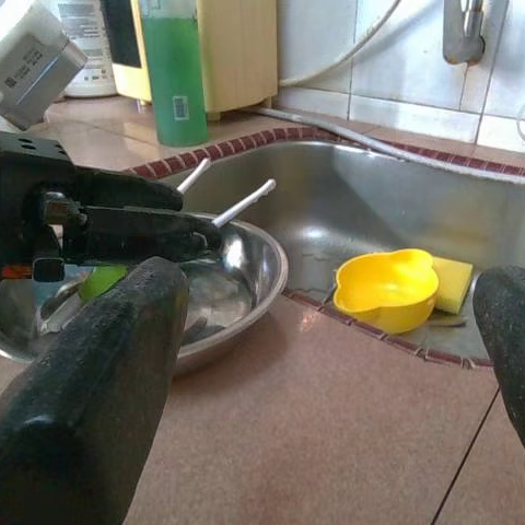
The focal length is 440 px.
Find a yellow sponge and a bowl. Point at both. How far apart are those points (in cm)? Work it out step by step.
Yellow sponge: pixel (452, 272), depth ~ 52.4 cm
Bowl: pixel (386, 290), depth ~ 48.7 cm
Offset across the image ~ 8.8 cm
Depth offset = 52.4 - 48.7 = 3.7 cm
Distance = sqrt(offset across the image**2 + depth offset**2) = sqrt(8.8**2 + 3.7**2) = 9.5 cm
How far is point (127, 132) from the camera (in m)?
0.578
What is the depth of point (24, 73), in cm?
17.2
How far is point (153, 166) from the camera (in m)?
0.468
